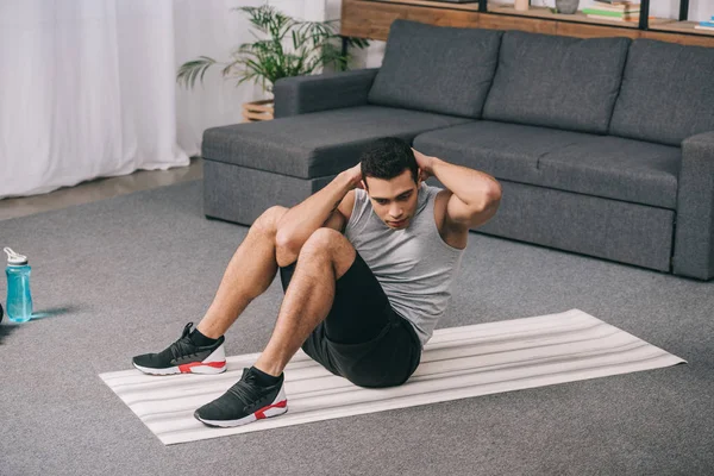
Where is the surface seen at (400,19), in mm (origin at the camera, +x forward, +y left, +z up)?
(5566, -222, 1117)

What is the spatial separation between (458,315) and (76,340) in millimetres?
1281

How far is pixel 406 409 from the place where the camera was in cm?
300

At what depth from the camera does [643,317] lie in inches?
148

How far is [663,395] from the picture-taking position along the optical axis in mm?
3123

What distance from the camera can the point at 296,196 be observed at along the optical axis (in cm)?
460

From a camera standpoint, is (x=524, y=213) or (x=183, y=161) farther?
(x=183, y=161)

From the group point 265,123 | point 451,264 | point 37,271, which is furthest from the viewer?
point 265,123

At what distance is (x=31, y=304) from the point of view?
366cm

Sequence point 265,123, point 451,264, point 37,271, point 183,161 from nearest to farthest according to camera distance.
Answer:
point 451,264 < point 37,271 < point 265,123 < point 183,161

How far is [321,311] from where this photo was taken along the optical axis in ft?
9.23

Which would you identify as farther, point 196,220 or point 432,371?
point 196,220

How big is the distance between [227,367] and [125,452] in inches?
22.6

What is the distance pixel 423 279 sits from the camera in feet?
10.00

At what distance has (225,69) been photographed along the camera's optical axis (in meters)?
6.26

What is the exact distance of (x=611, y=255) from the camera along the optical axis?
171 inches

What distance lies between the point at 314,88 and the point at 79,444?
2844mm

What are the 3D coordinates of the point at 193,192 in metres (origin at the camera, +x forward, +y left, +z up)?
(5.39, 0.81, 0.23)

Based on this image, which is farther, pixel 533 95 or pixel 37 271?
pixel 533 95

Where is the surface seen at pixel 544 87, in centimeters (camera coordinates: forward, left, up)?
(495, -85, 68)

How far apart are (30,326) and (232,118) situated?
3076mm

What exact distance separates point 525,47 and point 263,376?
2748mm

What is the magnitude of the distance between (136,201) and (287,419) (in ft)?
8.25
